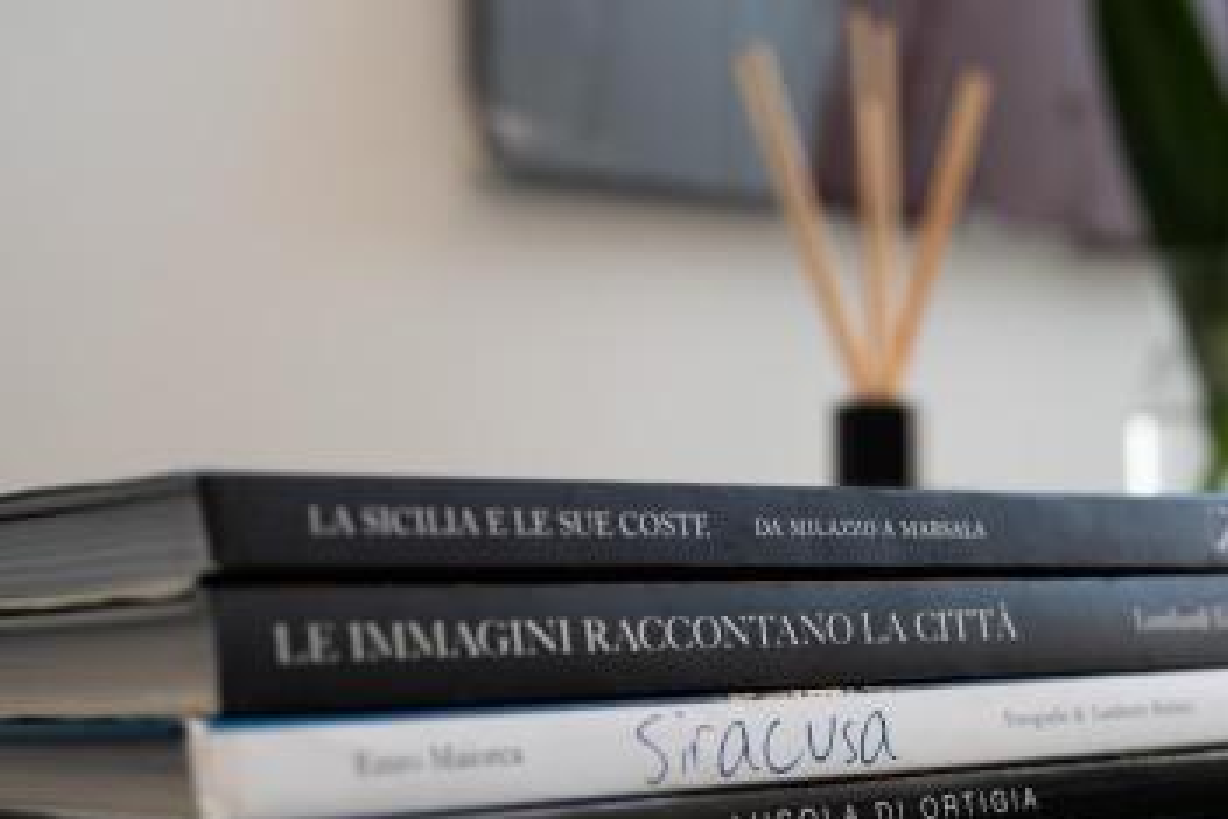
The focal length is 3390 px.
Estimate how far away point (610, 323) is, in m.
1.341
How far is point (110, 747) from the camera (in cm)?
77.8
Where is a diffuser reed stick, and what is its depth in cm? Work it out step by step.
Location: (872, 201)
Opposite edges: (851, 12), (893, 404)
Apparent size = √((893 − 851)² + (404 − 12)²) = 394 px
Physical size ≈ 14.9 cm
Distance from the camera = focal length × physical size / apparent size = 3390 × 14.9 / 394 = 128.2 cm
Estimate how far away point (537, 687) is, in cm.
78.0
